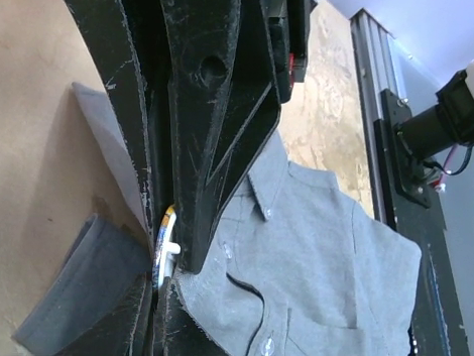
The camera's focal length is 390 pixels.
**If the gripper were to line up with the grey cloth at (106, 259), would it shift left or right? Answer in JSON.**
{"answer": "left"}

